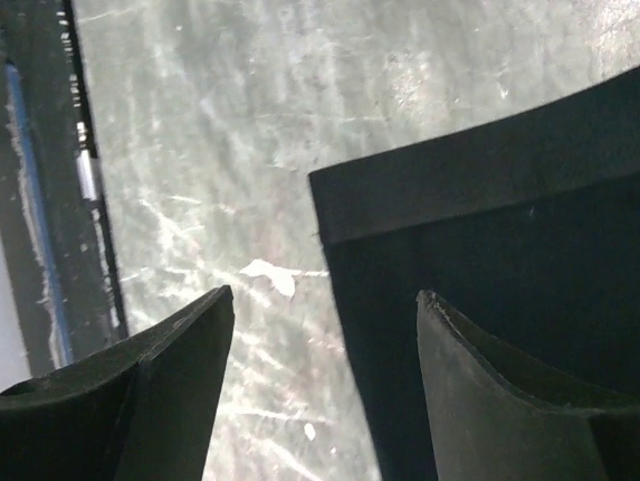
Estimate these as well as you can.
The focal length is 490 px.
Input: Tell me if the point at column 469, row 115 is farther away than the point at column 239, row 184.
Output: no
Input: Estimate the distance from the camera to the point at column 518, row 54. A rough figure will do.
Output: approximately 0.17 m
Input: Of the point at column 465, row 300 and the point at column 233, row 207, which has the smaller depth?
Output: the point at column 465, row 300
Input: Can you tell how far the point at column 464, row 420 is from the camera? A rough figure will do.
Output: approximately 0.09 m
